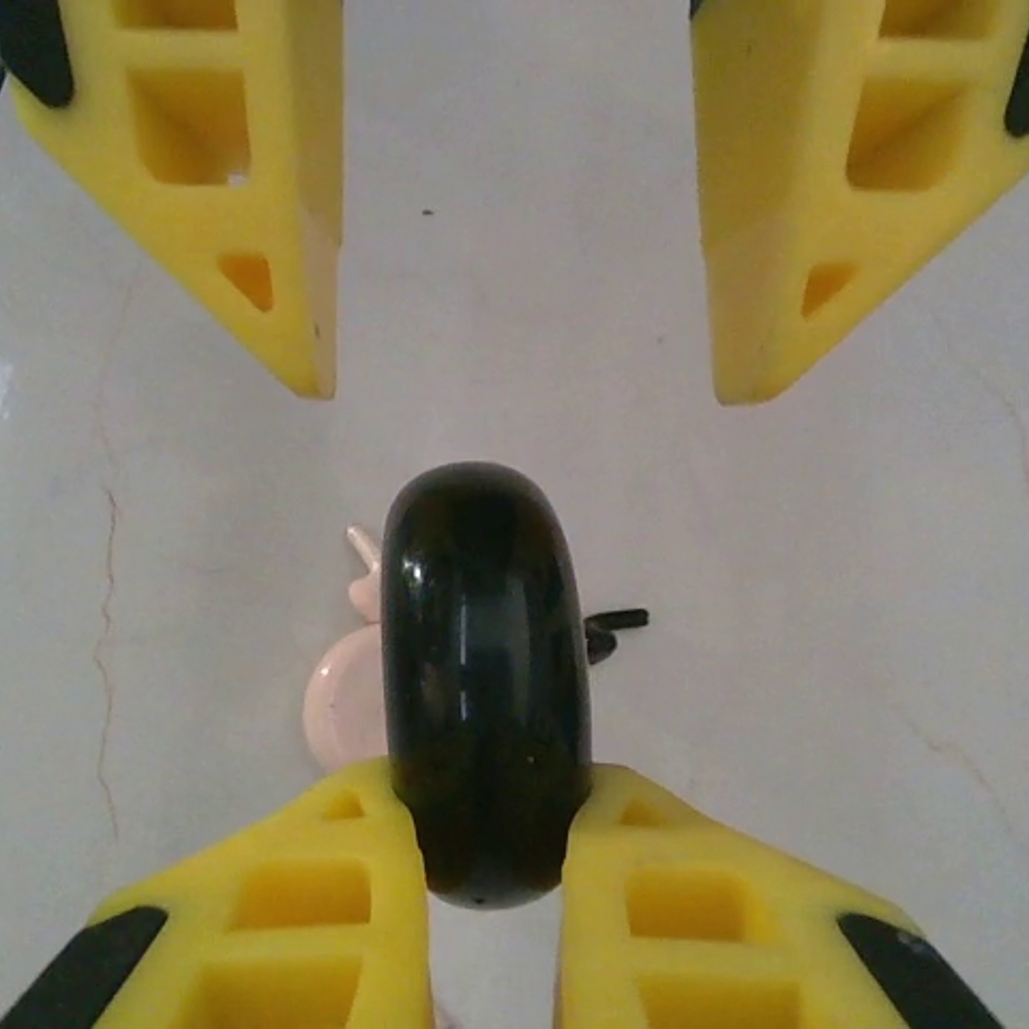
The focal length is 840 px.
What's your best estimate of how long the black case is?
Around 1.7 inches.
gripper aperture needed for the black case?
Around 0.8 inches.
